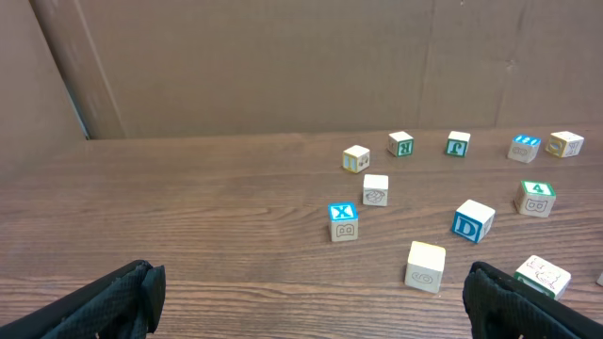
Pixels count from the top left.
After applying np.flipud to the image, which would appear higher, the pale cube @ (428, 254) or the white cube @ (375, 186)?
the pale cube
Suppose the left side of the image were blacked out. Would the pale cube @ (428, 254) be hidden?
no
